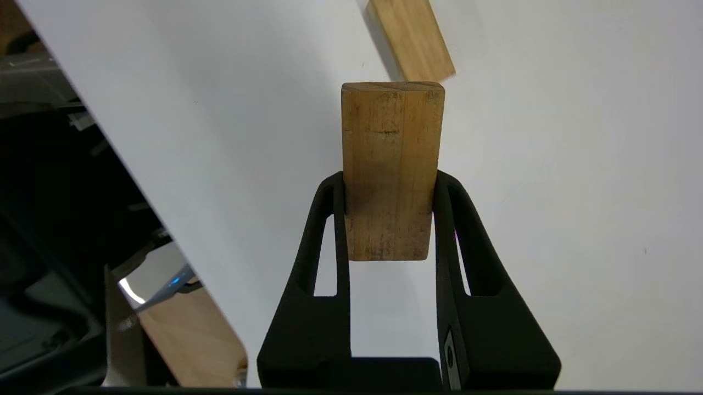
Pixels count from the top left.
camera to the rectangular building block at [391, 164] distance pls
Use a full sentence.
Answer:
The depth of the rectangular building block at [391, 164] is 114mm.
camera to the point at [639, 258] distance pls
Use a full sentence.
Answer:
The depth of the point at [639, 258] is 291mm.
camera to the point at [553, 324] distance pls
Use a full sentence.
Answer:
The depth of the point at [553, 324] is 311mm.
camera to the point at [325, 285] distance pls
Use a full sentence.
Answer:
The depth of the point at [325, 285] is 291mm.
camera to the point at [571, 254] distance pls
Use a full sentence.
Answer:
The depth of the point at [571, 254] is 288mm.
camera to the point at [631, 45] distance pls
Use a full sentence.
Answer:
The depth of the point at [631, 45] is 245mm.
